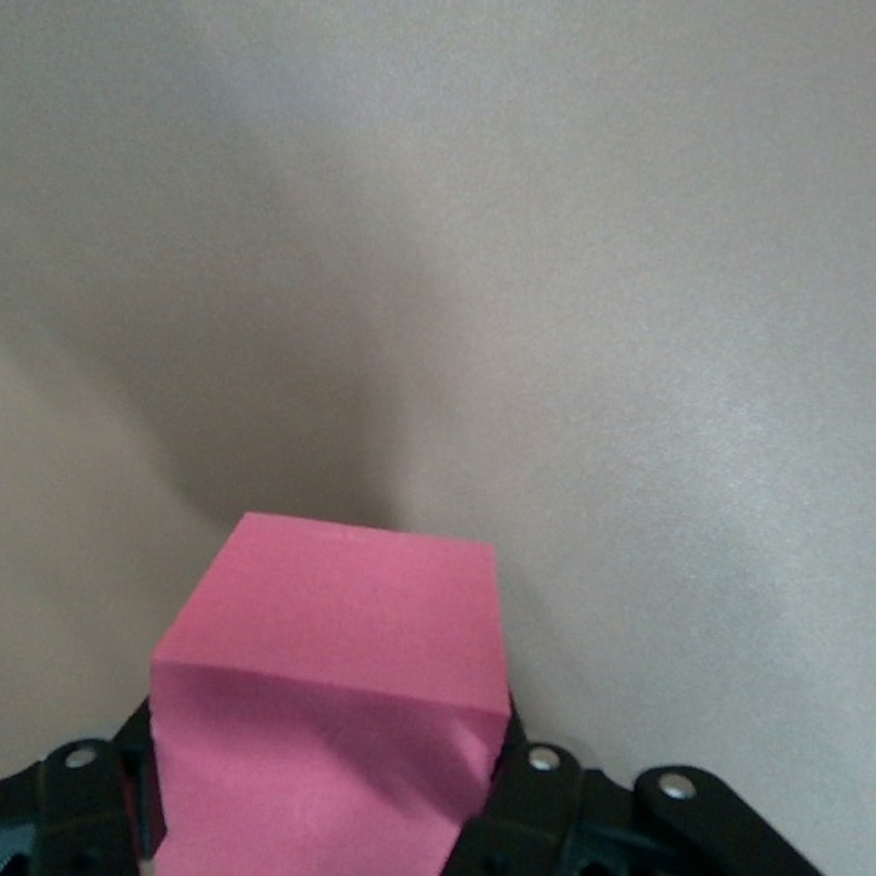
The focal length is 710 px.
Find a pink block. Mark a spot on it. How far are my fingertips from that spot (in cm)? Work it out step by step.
Where the fingertips would meet: pixel (337, 713), depth ≈ 16.4 cm
Pink block: pixel (329, 698), depth ≈ 11.4 cm
Ahead = object depth − fingertip depth = 11.4 − 16.4 = -5.0 cm
Right of the fingertips ≈ 0.2 cm
Down from the fingertips ≈ -2.1 cm
Straight-line distance = √(ahead² + right² + down²) = √((-5.0)² + 0.2² + (-2.1)²) = 5.4 cm
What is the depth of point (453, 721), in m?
0.113
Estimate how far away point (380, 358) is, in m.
0.216
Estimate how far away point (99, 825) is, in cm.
9.0
